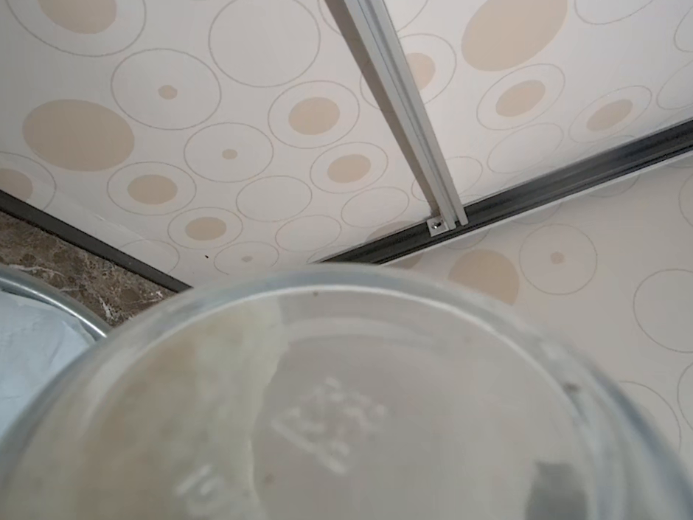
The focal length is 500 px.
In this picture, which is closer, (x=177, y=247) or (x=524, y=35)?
(x=524, y=35)

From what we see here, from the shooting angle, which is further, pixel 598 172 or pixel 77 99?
pixel 598 172

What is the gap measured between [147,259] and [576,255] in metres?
0.64

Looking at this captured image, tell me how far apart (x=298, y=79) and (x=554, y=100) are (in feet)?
1.08

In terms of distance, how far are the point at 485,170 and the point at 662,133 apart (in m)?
0.27

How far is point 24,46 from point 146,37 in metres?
0.10

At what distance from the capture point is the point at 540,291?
0.74m

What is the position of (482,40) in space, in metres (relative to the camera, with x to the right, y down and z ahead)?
(0.141, -0.214, 0.503)

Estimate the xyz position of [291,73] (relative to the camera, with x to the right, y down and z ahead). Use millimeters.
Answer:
(-56, -179, 490)

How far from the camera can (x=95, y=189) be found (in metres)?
0.58

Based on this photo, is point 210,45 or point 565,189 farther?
point 565,189

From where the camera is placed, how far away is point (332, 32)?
45.5 cm

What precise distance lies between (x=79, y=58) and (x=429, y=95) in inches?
14.20

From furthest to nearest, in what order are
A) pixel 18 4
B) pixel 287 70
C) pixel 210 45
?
pixel 287 70
pixel 210 45
pixel 18 4

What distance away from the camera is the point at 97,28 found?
40.5 cm

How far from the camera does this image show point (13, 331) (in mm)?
183

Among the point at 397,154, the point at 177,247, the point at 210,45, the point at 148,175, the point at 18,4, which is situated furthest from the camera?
the point at 177,247

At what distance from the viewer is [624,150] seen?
734 mm

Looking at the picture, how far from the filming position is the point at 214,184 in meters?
0.62

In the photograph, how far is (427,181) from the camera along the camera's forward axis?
0.65m

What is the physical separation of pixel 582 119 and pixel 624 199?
156mm

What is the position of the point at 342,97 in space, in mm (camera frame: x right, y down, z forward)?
(-5, -168, 533)

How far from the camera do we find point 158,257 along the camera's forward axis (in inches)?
28.89
